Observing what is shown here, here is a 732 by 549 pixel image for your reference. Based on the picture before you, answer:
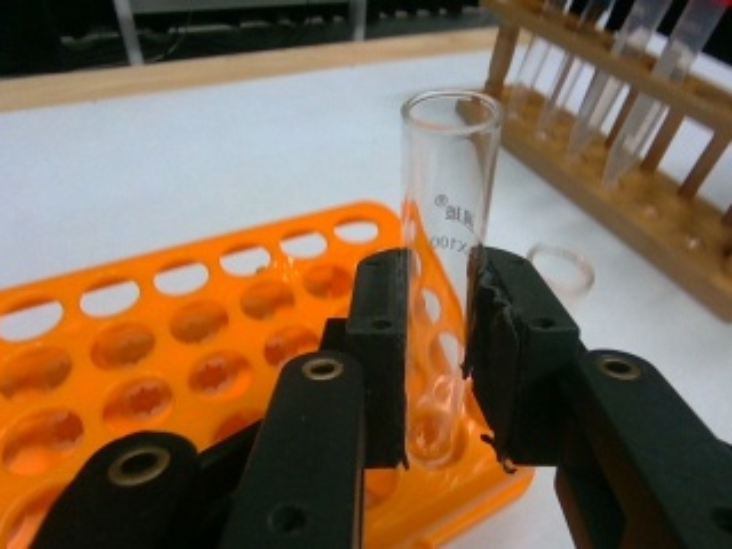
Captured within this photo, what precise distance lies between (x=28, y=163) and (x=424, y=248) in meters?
0.30

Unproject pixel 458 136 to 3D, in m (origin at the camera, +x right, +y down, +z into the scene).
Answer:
(0.012, -0.017, 0.061)

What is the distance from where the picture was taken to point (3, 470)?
0.12m

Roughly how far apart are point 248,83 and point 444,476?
0.35m

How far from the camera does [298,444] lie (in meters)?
0.06

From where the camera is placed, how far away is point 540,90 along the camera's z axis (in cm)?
42.6

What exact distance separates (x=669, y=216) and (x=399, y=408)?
26.9cm

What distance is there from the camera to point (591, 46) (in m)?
0.27

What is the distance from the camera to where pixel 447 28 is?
2.31 metres

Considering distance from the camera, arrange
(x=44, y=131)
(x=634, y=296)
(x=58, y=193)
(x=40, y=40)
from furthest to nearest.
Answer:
(x=40, y=40) → (x=44, y=131) → (x=58, y=193) → (x=634, y=296)

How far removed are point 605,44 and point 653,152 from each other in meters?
0.08

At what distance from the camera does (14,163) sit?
29.3 cm

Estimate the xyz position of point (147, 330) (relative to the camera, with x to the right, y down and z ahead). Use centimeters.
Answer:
(-6.7, 1.7, 15.6)

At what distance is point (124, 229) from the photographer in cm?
25.9

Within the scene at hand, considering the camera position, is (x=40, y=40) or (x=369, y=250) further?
(x=40, y=40)

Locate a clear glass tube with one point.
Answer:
(442,229)

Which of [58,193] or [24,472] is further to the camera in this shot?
[58,193]

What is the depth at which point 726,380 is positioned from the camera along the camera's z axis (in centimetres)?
21.7
